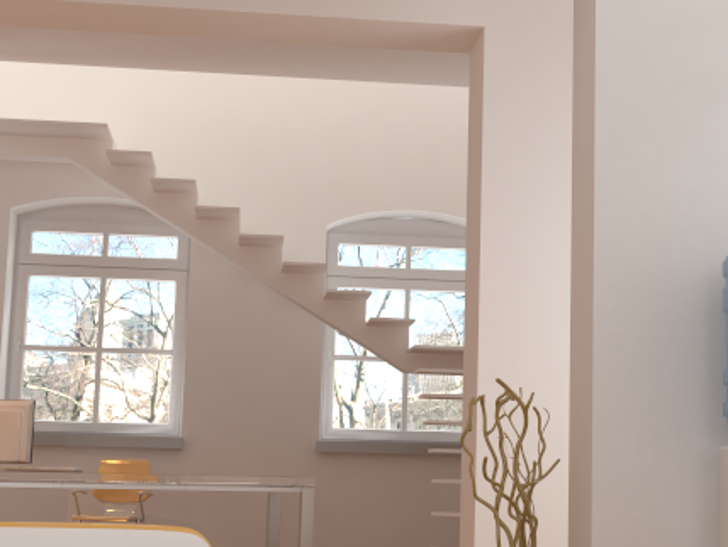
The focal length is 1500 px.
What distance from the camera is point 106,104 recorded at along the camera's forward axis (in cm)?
1124

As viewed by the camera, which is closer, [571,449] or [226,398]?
[571,449]

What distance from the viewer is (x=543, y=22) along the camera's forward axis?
7459 millimetres

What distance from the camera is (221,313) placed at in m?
11.1

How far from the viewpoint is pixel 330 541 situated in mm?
10962

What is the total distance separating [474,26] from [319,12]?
0.77 metres

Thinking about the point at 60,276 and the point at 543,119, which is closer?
the point at 543,119

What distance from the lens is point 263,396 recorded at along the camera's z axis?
11057 mm

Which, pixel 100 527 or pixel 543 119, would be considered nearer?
pixel 100 527

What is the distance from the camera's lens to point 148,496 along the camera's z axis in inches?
408

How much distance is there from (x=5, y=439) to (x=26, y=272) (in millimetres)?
2569

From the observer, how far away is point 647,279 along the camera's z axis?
15.8 feet

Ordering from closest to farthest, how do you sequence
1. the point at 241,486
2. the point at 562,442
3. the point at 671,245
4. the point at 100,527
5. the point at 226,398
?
the point at 100,527
the point at 671,245
the point at 562,442
the point at 241,486
the point at 226,398

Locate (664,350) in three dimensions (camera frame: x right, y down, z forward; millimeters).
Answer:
(965, 248, 4796)

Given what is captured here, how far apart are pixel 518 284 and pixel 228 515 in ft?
14.3

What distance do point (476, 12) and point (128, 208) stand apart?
475 centimetres

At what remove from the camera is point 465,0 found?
7443mm

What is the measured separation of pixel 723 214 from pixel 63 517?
7.08 m

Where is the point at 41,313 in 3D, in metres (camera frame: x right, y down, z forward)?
(-2.75, 0.34, 13.09)

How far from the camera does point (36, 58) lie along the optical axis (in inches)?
389

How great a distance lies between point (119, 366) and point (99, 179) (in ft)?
9.40

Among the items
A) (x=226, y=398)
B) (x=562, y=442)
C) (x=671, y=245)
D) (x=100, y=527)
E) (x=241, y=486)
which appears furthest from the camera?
(x=226, y=398)

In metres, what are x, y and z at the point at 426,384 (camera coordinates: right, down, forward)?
(0.56, 0.98, 13.26)
